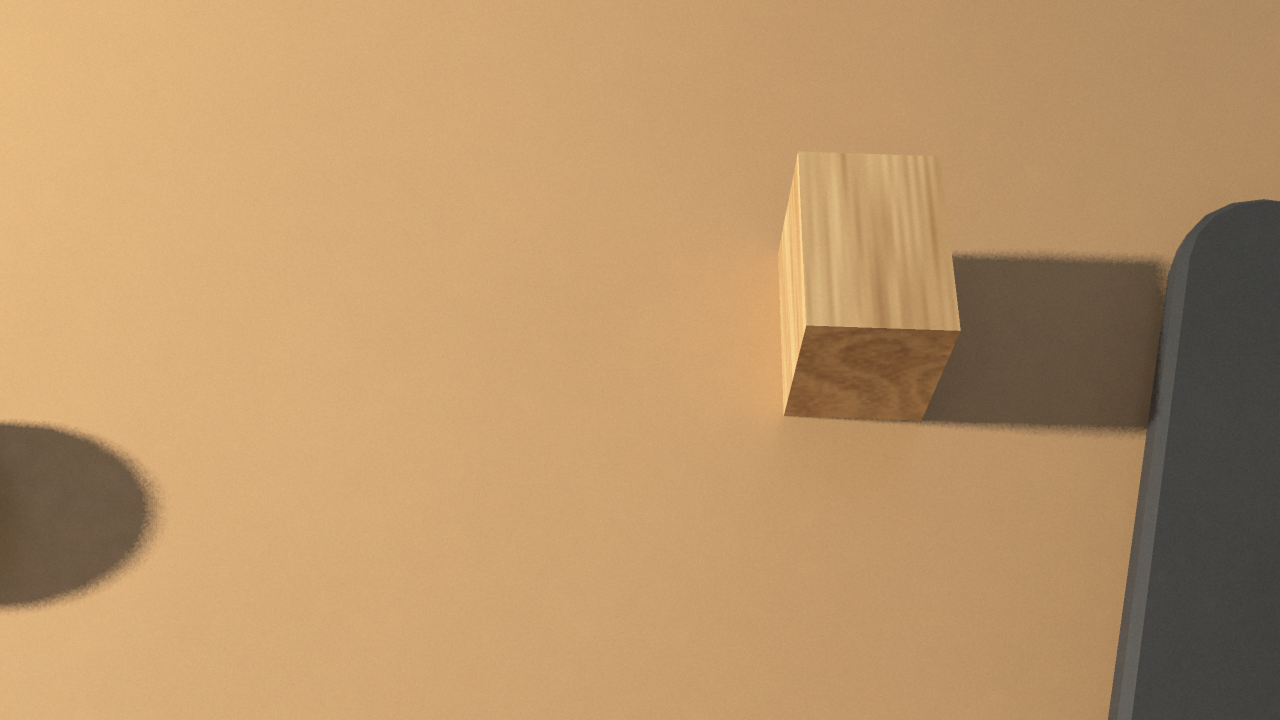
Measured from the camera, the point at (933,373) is 272 mm away.
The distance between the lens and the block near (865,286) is 263 mm.
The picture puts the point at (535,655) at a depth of 261 mm.
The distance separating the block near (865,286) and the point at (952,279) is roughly 18 mm.
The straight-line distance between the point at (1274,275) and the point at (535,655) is 184 mm.
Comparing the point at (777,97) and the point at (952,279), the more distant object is the point at (777,97).
